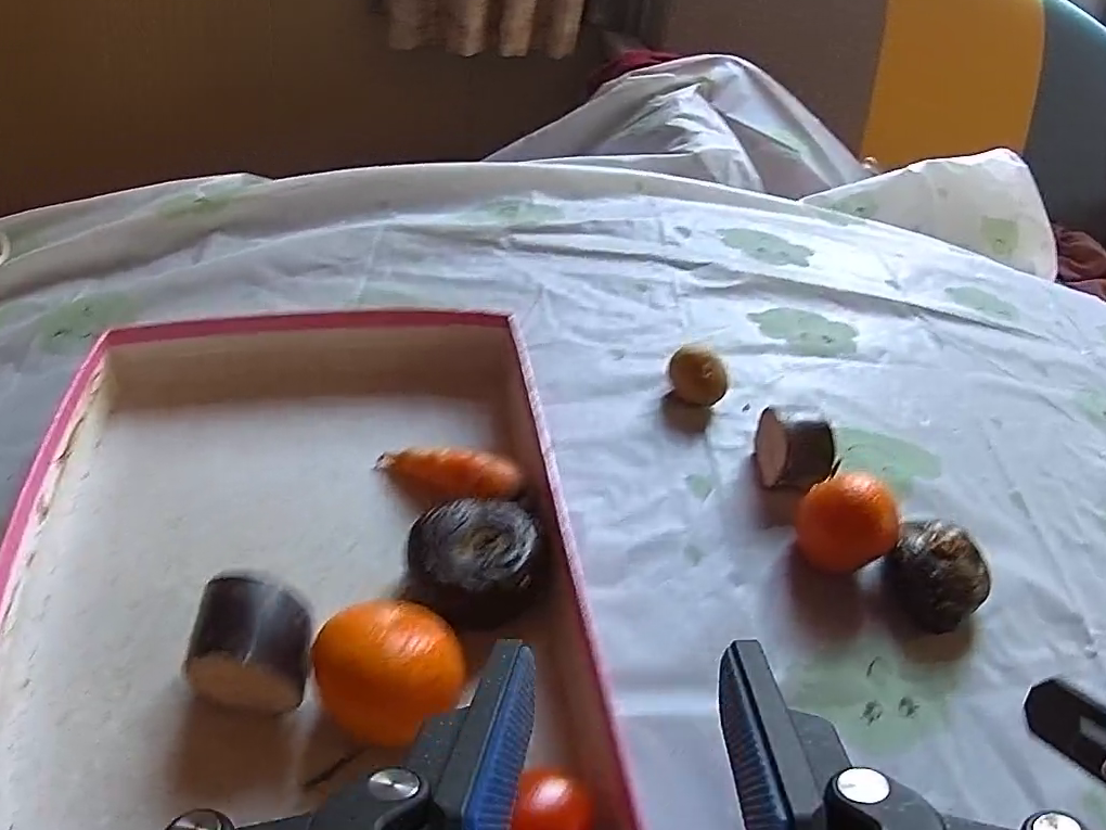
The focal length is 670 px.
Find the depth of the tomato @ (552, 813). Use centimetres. 14.5 cm
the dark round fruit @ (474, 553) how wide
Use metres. 0.042 m
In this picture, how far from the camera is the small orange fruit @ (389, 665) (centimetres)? 15.4 cm
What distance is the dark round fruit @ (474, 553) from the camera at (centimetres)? 19.4 cm
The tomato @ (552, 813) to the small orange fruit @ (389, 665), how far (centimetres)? 5.4 cm
